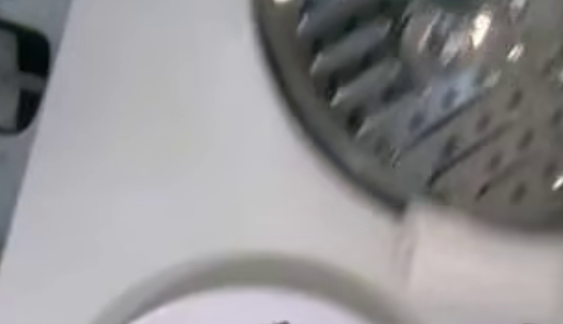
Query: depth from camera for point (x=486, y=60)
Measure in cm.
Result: 35.8 cm
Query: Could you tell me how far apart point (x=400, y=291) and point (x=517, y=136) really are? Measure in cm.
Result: 17.8 cm
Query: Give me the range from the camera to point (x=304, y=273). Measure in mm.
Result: 478 mm
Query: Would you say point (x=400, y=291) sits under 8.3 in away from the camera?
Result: no
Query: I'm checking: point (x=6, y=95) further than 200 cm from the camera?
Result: no
